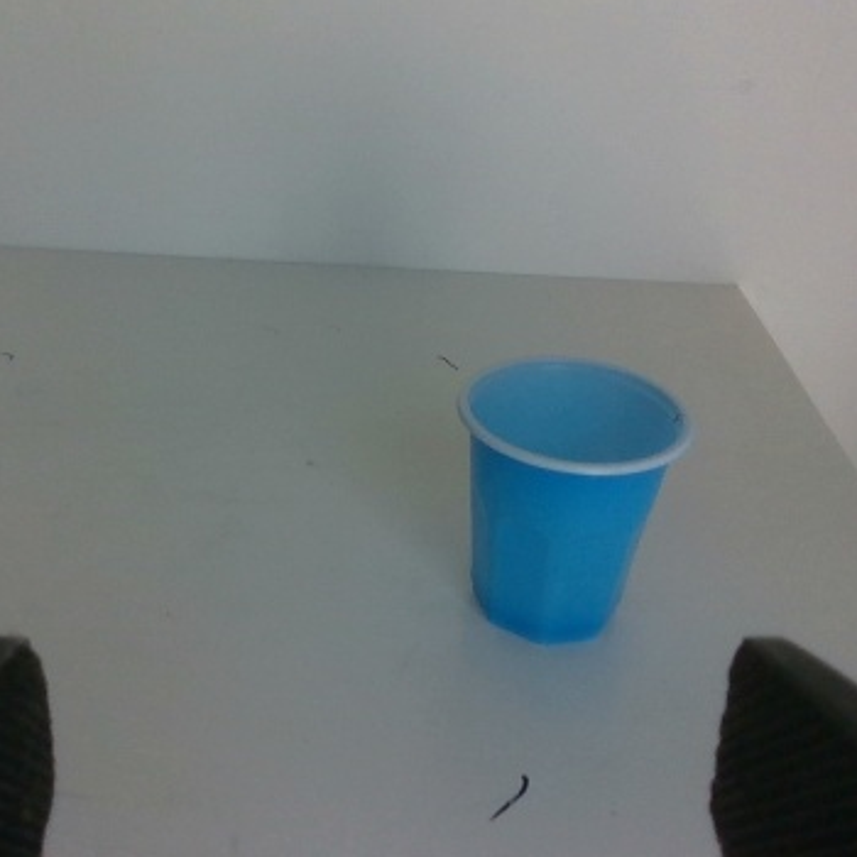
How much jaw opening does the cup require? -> 56 millimeters
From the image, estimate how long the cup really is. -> 92 millimeters
